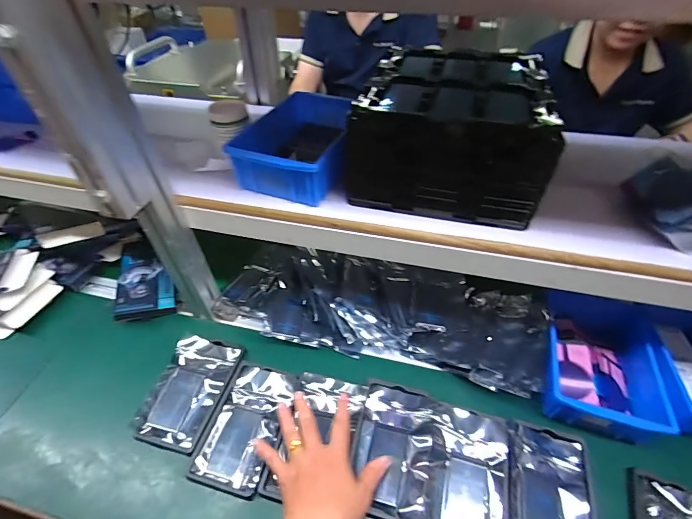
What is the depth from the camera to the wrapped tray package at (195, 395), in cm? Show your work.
Edge pixels: (215, 340), (157, 446)
Physical size across the line of sight: about 17.5 cm
Size in pixels = sqrt((215 - 157)^2 + (446 - 340)^2) = 121 px
Focal length: about 360 px
Distance from the camera = focal length * physical size / size in pixels = 360 * 17.5 / 121 = 52.1 cm
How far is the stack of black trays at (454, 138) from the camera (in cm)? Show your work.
Edge pixels: (346, 138), (564, 138)
Physical size across the line of sight: about 28.9 cm
Size in pixels = 564 - 346 = 218 px
Distance from the camera = focal length * physical size / size in pixels = 360 * 28.9 / 218 = 47.7 cm
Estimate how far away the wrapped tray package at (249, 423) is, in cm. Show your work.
Edge pixels: (276, 371), (218, 490)
Physical size across the line of sight: about 18.0 cm
Size in pixels = sqrt((276 - 218)^2 + (490 - 371)^2) = 132 px
Distance from the camera = focal length * physical size / size in pixels = 360 * 18.0 / 132 = 49.1 cm
